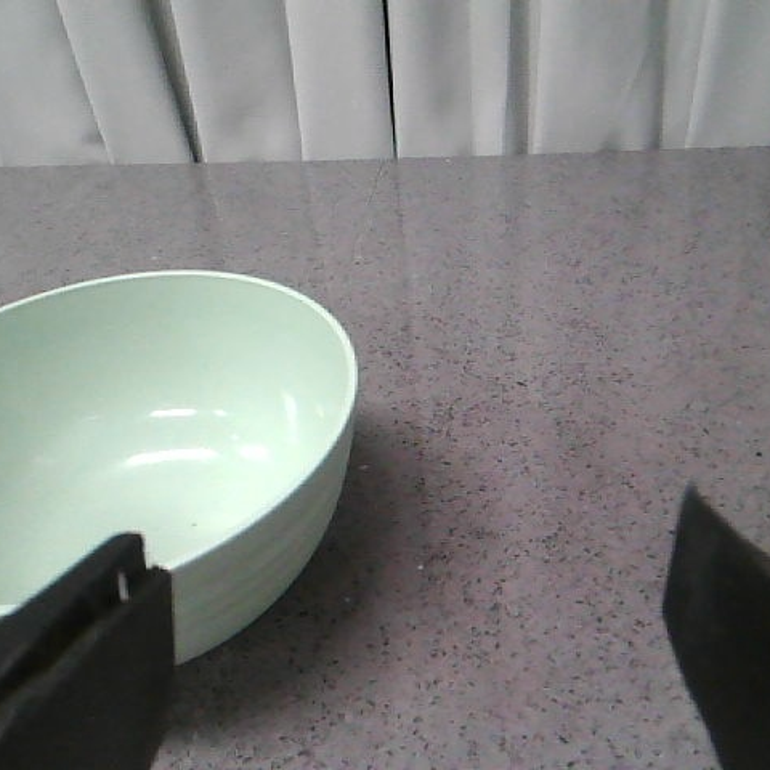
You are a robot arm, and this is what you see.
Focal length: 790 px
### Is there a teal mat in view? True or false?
false

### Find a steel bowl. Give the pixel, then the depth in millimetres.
No steel bowl in view, so I can't say.

